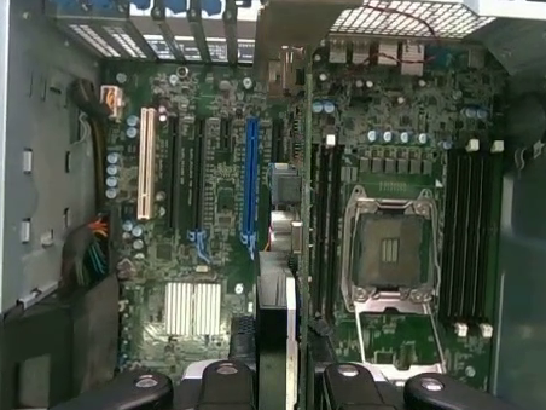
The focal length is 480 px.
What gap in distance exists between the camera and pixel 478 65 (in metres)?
0.365

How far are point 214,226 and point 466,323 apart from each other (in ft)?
0.713

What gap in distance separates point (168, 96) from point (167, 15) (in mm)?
114

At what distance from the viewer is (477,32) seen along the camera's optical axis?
0.325 m

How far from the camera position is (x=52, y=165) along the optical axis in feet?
0.945

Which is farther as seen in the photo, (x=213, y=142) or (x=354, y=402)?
(x=213, y=142)

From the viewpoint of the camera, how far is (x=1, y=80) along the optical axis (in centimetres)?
22.4

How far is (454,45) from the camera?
1.181ft

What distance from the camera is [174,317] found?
0.379m

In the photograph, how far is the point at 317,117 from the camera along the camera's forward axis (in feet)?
1.247

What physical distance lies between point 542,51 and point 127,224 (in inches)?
12.21

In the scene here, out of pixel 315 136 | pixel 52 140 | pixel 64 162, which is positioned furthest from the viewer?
pixel 315 136

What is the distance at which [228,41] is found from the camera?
1.009 feet

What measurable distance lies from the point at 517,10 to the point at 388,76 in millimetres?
136

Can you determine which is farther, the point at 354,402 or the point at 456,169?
the point at 456,169

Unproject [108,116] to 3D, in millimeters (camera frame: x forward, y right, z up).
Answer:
(328, -116, 62)

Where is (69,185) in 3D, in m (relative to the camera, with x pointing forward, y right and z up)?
(0.320, -0.139, 0.013)

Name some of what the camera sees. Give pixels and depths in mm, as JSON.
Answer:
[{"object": "processor socket", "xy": [394, 247], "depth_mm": 390}, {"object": "gpu", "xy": [277, 373], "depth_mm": 126}, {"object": "motherboard", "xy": [198, 313], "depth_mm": 381}]
